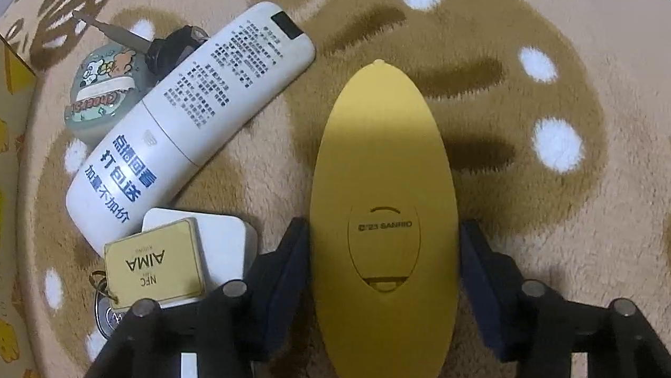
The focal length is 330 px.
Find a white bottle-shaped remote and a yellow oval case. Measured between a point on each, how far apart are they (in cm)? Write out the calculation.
White bottle-shaped remote: at (171, 133), depth ≈ 10.5 cm
Yellow oval case: at (383, 192), depth ≈ 11.3 cm
Difference across the image ≈ 8.3 cm
Depth difference = 11.3 - 10.5 = 0.8 cm
Distance = √(difference across the image² + depth difference²) = √(8.3² + 0.8²) = 8.3 cm
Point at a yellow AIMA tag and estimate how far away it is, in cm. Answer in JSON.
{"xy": [156, 264], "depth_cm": 9.0}
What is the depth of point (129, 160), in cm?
9.6
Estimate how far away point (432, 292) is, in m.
0.10
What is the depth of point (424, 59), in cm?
14.4
